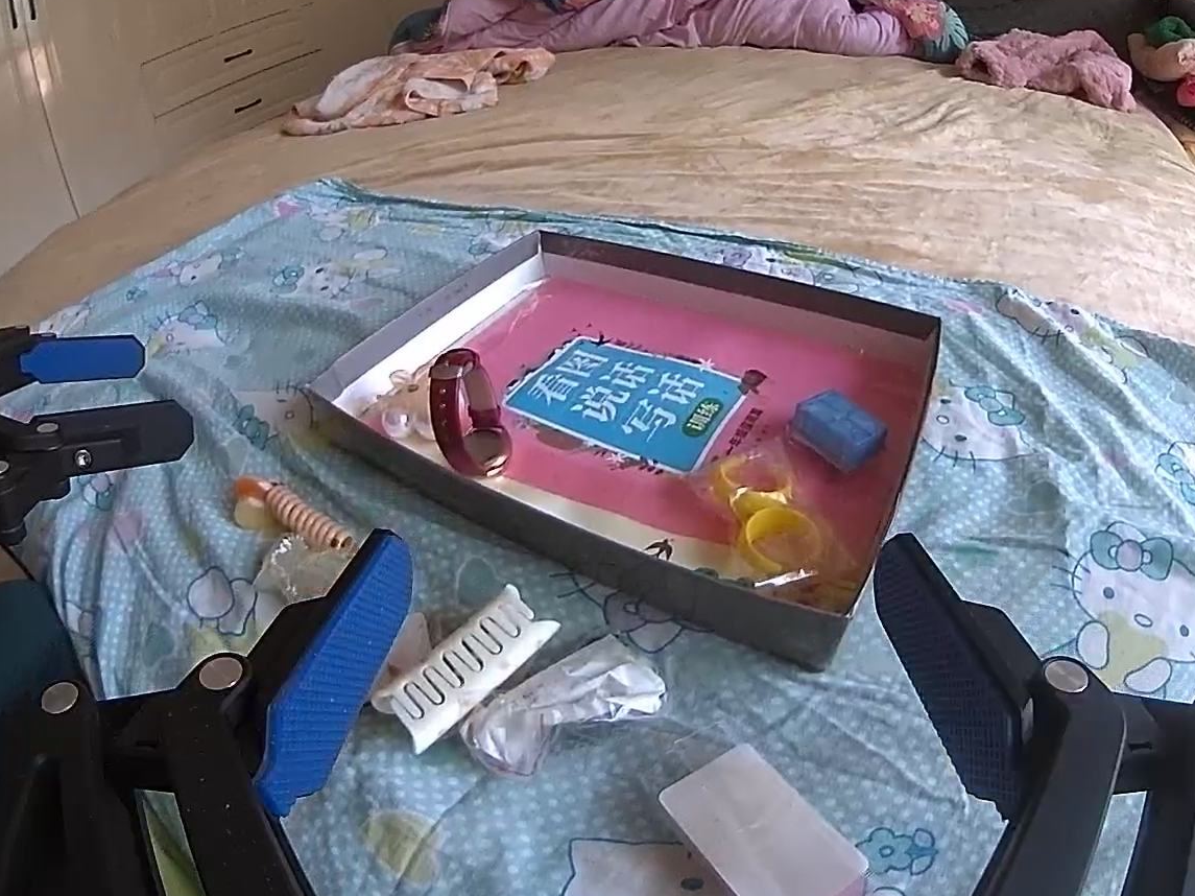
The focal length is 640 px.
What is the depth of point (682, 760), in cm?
20.6
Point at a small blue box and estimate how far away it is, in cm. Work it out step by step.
Location: (831, 422)
Edges: (799, 403), (874, 455)
Span in pixels = √((874 - 799)² + (455 - 403)²) = 91 px
True span ≈ 4.6 cm
Distance from the camera = focal length × true span / span in pixels = 640 × 4.6 / 91 = 32.4 cm
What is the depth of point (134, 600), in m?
0.254
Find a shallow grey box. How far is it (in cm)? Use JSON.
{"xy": [802, 634], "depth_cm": 21.9}
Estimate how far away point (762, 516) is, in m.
0.268
